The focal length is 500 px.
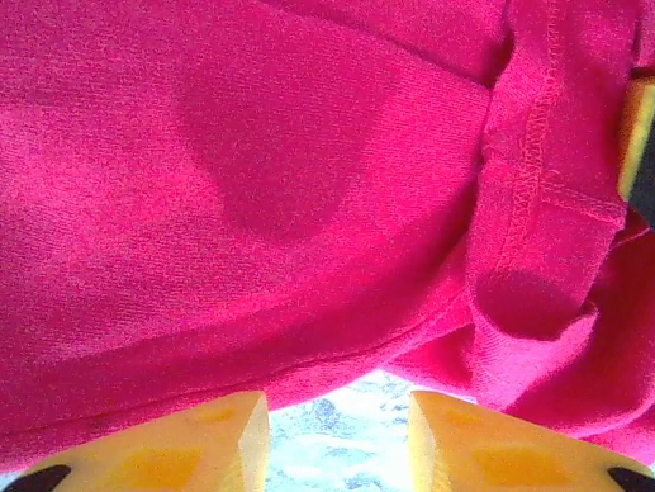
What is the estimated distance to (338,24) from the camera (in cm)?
10.2

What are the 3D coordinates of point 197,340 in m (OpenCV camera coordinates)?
(-0.028, 0.020, 0.108)

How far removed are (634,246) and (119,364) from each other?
0.507ft

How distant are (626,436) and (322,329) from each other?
127mm

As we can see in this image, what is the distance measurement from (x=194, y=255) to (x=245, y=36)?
0.04 metres

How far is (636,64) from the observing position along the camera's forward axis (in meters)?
0.13

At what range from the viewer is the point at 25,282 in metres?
0.09

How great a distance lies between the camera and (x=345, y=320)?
4.98 inches

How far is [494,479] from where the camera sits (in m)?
0.07

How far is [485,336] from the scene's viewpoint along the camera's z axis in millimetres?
136

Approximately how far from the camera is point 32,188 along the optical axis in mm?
84

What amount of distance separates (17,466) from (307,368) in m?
0.06

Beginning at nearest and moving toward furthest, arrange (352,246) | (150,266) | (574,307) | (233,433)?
(233,433) → (150,266) → (352,246) → (574,307)

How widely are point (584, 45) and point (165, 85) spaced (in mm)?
108

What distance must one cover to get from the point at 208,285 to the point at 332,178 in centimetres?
3.6

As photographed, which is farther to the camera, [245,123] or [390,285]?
[390,285]

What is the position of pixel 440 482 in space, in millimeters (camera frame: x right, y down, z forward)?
(15, 32, 69)

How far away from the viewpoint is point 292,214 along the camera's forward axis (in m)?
0.11

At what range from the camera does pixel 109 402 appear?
102mm

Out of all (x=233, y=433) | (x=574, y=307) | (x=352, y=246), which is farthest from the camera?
(x=574, y=307)

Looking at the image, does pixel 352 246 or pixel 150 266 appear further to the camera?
pixel 352 246

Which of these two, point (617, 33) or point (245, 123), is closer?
point (245, 123)

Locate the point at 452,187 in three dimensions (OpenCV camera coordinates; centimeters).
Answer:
(3.4, -1.6, 13.3)
